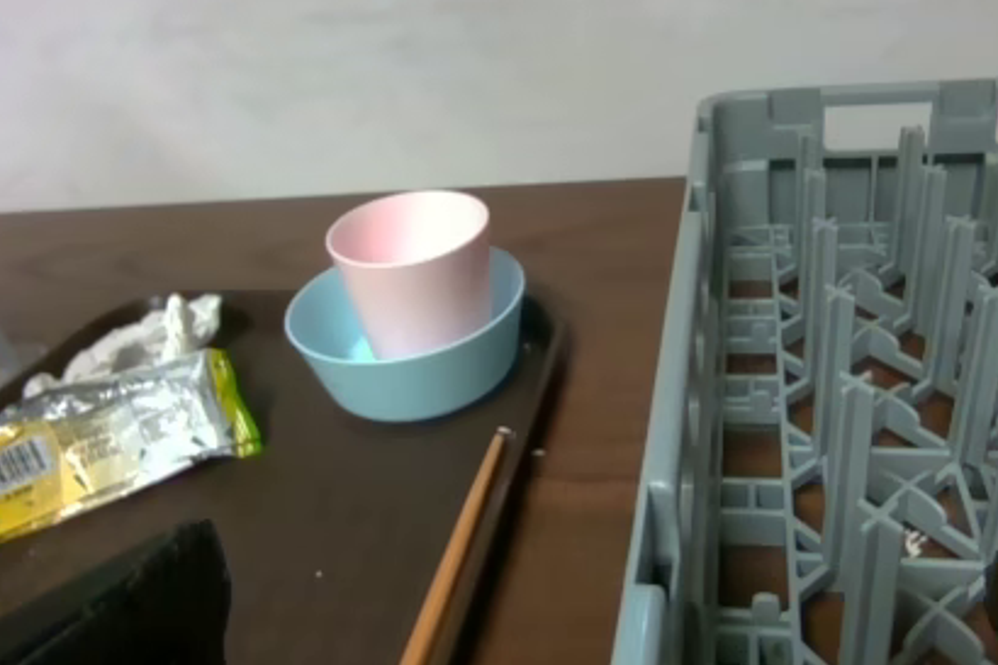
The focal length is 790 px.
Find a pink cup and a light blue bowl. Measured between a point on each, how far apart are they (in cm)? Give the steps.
Pink cup: at (424, 264), depth ≈ 34.0 cm
Light blue bowl: at (407, 388), depth ≈ 36.0 cm
Offset in the image plane ≈ 5.7 cm
Depth offset = 36.0 - 34.0 = 2.0 cm
Straight-line distance = √(offset in the image plane² + depth offset²) = √(5.7² + 2.0²) = 6.0 cm
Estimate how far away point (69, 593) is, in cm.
7.3
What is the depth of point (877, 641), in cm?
21.0
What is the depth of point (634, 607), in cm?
16.5
